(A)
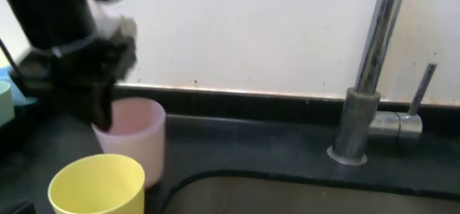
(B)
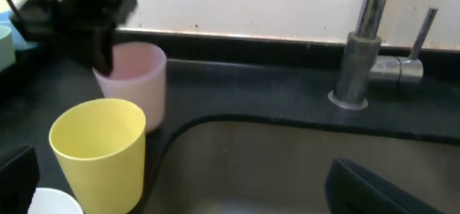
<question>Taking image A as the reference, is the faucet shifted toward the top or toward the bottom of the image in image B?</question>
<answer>toward the top</answer>
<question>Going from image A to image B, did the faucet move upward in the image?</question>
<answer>yes</answer>
